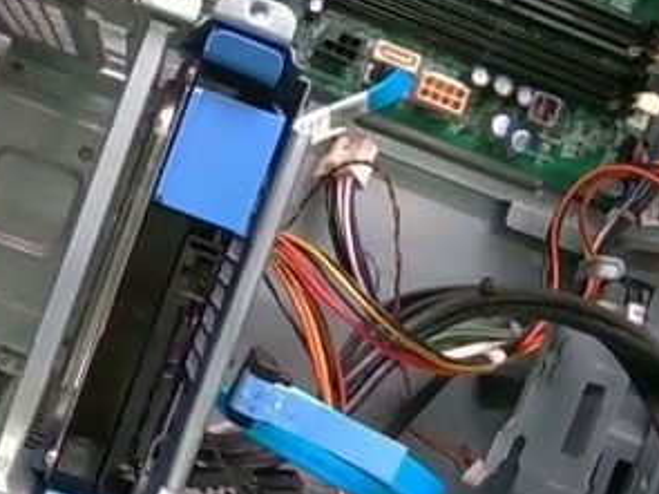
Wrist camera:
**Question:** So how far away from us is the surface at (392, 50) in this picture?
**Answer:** Around 0.335 m.

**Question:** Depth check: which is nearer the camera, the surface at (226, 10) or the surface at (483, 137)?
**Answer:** The surface at (226, 10).

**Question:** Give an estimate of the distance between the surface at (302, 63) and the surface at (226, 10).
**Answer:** Around 0.152 m.

